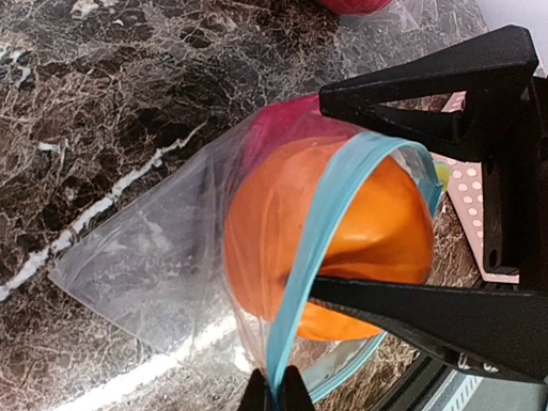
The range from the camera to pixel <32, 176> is 0.15 metres.
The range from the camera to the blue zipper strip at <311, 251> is 0.08 metres.
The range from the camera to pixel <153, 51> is 0.19 metres.
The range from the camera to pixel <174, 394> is 0.18 metres.
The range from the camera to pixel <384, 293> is 0.09 metres.
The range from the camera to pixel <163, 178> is 0.19 metres.
